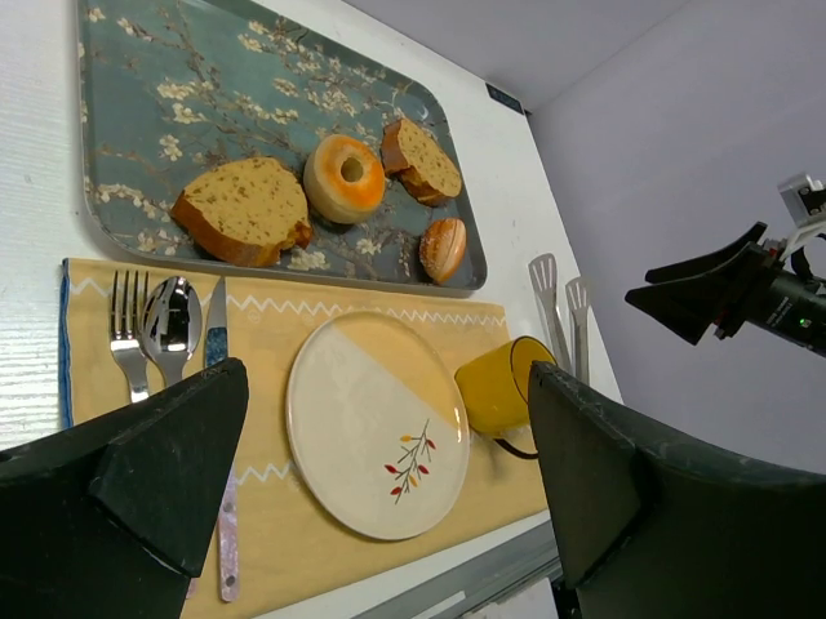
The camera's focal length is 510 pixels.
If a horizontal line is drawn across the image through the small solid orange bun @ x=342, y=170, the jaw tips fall below it.
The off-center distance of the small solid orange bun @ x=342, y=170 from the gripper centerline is 6 cm to the left.
